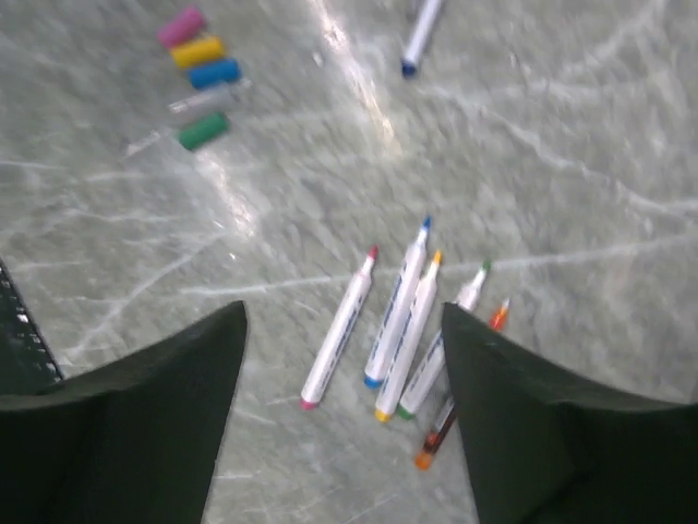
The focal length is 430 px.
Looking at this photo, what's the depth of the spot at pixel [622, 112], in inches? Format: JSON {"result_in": 10.2}
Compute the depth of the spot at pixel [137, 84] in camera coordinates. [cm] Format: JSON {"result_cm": 27.8}
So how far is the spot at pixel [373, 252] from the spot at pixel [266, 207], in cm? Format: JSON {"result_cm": 7.5}
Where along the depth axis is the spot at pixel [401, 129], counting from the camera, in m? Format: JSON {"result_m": 0.268}
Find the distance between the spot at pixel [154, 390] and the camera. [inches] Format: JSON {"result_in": 3.4}
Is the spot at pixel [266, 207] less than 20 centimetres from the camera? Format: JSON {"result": false}
